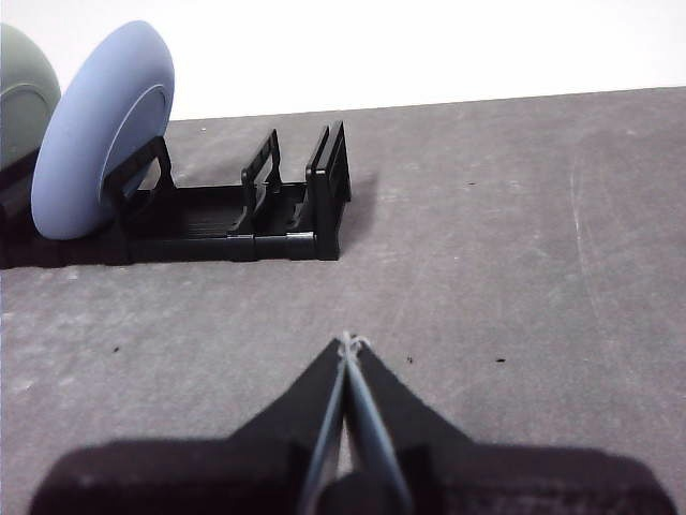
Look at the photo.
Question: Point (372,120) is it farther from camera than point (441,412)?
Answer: yep

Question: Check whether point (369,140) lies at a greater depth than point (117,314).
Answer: yep

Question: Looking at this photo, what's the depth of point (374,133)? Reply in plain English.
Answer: Maybe 25.3 inches.

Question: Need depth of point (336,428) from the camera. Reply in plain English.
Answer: I'd estimate 4.2 inches.

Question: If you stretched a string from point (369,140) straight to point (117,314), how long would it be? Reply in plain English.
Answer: It's about 15.0 inches.

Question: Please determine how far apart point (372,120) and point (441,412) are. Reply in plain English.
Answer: It comes to 20.3 inches.

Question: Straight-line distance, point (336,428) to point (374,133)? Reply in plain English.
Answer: Roughly 22.5 inches.

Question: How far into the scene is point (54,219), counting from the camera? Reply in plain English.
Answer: Somewhere near 14.5 inches.

